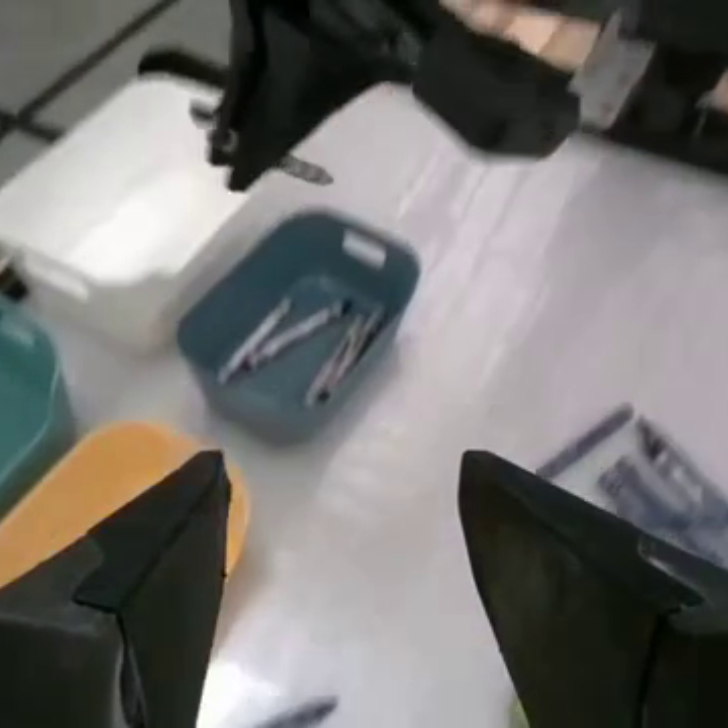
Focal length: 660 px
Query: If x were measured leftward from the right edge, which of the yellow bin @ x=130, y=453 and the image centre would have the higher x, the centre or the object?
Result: The object
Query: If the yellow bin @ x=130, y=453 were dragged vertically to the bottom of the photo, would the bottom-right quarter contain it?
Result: No
